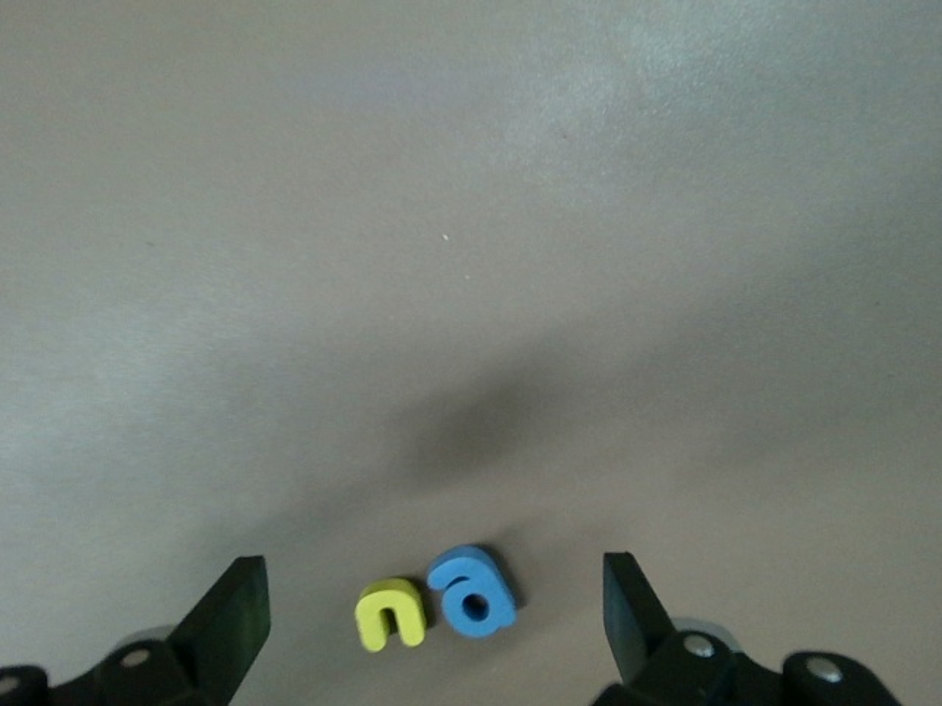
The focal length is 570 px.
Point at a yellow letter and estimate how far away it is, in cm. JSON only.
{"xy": [393, 594], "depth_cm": 20.5}
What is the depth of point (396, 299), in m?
0.195
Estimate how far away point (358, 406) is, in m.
0.202
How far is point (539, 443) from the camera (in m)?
0.203
